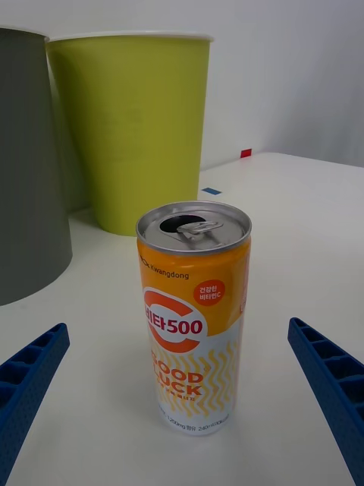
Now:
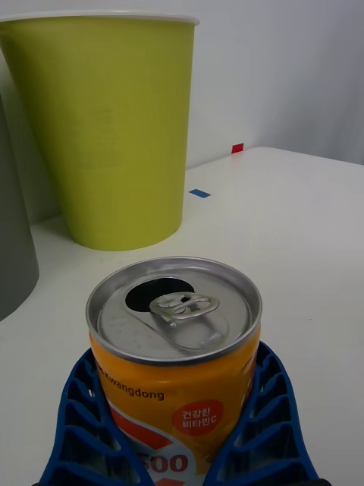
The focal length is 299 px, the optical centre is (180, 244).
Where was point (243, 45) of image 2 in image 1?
[251, 59]
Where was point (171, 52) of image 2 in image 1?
[190, 63]
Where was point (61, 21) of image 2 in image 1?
[103, 39]
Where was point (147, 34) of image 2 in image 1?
[171, 48]
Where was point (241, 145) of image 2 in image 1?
[249, 150]
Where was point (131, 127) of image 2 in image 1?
[155, 125]
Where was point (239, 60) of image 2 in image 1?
[247, 72]
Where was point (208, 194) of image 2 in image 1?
[219, 192]
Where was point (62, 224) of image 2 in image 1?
[89, 216]
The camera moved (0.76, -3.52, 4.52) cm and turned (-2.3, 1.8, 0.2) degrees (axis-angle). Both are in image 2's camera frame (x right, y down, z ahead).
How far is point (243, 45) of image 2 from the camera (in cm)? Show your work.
In image 1: (251, 59)
Lens distortion: small
Without the rotation = (251, 59) rotated by (2.3, -1.8, -0.2) degrees = (242, 43)
Parallax in y = 43 - 45 = -2 px, too small to triangulate
Depth ≈ 56.8 cm
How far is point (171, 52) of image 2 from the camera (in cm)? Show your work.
In image 1: (190, 63)
Lens distortion: small
Without the rotation = (190, 63) rotated by (2.3, -1.8, -0.2) degrees = (180, 46)
Parallax in x = 180 - 171 = 9 px, too small to triangulate
Depth ≈ 26.5 cm
